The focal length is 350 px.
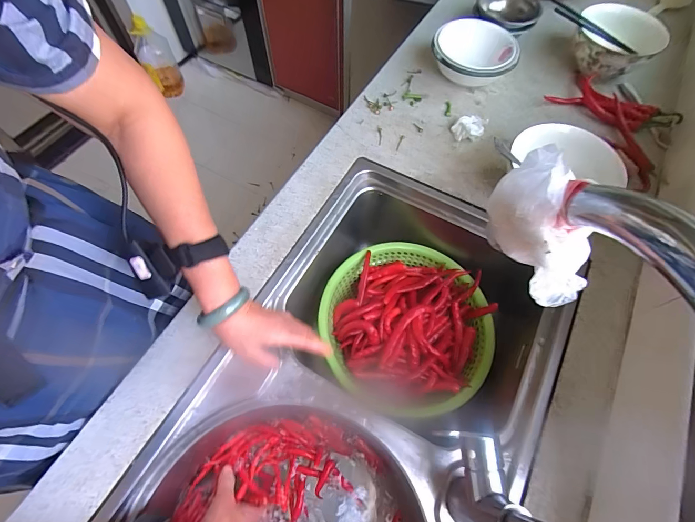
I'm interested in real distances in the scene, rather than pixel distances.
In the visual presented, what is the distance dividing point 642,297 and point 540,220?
477 mm

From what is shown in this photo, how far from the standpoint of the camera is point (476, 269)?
0.667 meters

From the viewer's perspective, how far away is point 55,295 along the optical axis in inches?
13.34

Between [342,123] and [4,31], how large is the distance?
53.7cm

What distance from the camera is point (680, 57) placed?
0.798 metres

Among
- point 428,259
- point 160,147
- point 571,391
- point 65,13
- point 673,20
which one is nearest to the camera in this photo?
point 65,13

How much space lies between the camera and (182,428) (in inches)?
18.03

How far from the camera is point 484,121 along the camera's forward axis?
2.159 ft

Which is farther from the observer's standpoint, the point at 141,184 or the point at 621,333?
the point at 621,333

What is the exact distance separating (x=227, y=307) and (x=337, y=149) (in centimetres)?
39.3

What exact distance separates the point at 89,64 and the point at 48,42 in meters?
0.036

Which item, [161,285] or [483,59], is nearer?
[161,285]

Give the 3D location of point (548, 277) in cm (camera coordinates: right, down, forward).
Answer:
(12.4, 1.0, 21.4)

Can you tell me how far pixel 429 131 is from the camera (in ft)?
2.246

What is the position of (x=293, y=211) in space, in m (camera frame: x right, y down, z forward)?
(-0.094, -0.085, 0.597)

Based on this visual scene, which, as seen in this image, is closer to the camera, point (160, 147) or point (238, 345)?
point (160, 147)

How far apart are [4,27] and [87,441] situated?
44.5cm

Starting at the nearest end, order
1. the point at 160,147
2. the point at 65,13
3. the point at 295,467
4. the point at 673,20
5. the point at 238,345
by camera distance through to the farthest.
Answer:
the point at 65,13 < the point at 160,147 < the point at 238,345 < the point at 295,467 < the point at 673,20

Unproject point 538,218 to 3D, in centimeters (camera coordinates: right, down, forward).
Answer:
(10.4, -2.3, 19.0)

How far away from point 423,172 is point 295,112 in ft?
4.626

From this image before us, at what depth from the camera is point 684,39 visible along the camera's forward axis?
0.845 metres

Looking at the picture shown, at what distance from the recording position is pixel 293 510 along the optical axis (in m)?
0.512

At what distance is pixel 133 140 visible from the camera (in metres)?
0.343
